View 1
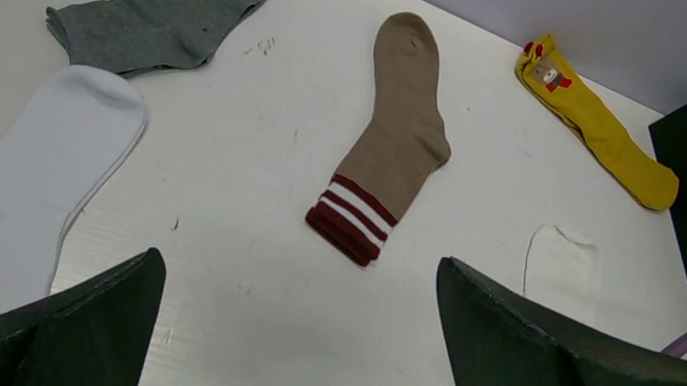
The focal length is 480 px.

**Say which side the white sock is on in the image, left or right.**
Right

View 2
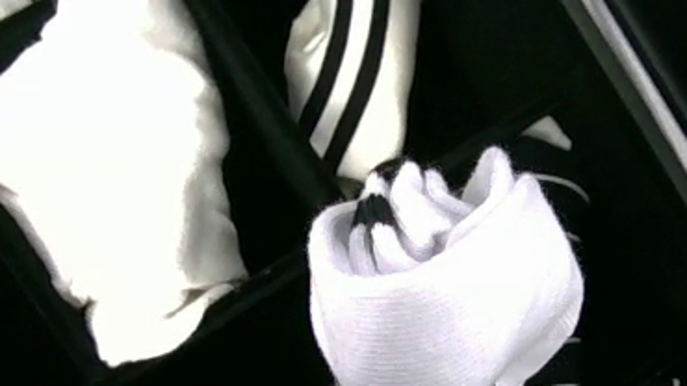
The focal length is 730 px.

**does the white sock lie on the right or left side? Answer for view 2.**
Left

